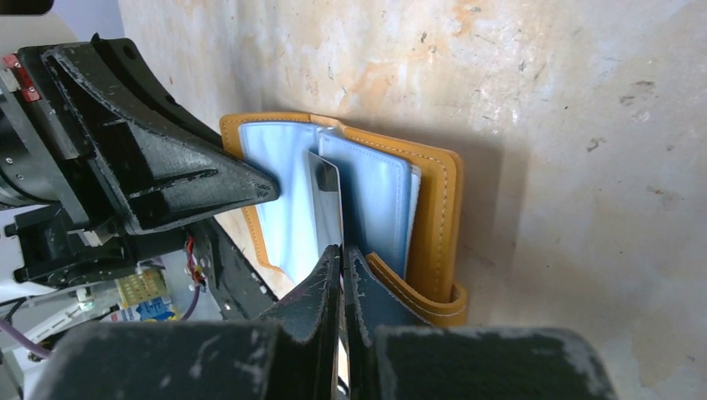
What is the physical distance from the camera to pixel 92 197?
0.617 feet

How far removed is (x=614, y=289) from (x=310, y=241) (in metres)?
0.133

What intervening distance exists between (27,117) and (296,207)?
13.0 cm

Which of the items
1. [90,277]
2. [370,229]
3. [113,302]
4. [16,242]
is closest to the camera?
[370,229]

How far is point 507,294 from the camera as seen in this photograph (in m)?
0.114

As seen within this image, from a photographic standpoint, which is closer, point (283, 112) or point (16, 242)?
point (283, 112)

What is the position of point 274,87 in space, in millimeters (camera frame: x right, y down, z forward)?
(-44, -64, 201)

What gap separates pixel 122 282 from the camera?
82.1cm

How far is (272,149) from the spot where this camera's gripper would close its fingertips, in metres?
0.075

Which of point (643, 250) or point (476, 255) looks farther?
point (476, 255)

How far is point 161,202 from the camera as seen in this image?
20.5cm

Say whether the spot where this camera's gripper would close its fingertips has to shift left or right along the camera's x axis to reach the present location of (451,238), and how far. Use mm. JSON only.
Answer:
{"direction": "right", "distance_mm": 35}

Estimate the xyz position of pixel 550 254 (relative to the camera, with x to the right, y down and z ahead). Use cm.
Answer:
(5.5, 1.4, 9.9)

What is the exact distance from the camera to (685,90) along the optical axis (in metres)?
0.070

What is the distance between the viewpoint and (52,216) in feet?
1.124

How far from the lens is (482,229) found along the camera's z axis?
0.379 ft

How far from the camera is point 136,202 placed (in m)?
0.195

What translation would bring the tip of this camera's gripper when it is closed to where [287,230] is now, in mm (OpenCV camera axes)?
(-34, -4, 58)

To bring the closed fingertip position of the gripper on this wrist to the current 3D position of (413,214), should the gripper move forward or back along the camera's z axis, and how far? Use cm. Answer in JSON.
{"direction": "back", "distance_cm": 3.4}

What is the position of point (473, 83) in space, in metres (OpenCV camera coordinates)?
(0.035, -0.035, 0.106)

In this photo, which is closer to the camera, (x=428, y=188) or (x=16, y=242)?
(x=428, y=188)

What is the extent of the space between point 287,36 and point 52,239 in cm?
31.8

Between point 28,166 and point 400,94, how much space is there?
0.647 feet

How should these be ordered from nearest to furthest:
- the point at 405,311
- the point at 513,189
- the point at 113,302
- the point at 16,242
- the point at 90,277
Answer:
1. the point at 405,311
2. the point at 513,189
3. the point at 16,242
4. the point at 90,277
5. the point at 113,302

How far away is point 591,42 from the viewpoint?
80 mm

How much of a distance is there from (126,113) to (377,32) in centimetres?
13.0

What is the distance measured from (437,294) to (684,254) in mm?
63
